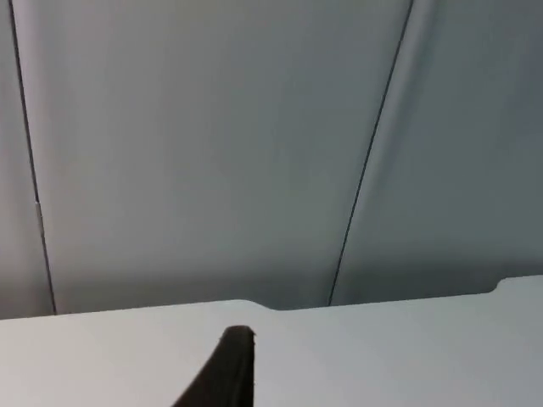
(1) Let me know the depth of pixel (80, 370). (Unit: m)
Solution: 0.605
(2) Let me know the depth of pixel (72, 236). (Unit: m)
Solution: 0.660
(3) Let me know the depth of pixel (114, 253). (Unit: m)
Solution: 0.688
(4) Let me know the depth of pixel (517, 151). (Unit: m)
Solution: 0.740
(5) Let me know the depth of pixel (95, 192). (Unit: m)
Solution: 0.630
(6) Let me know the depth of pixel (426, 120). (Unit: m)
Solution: 0.675
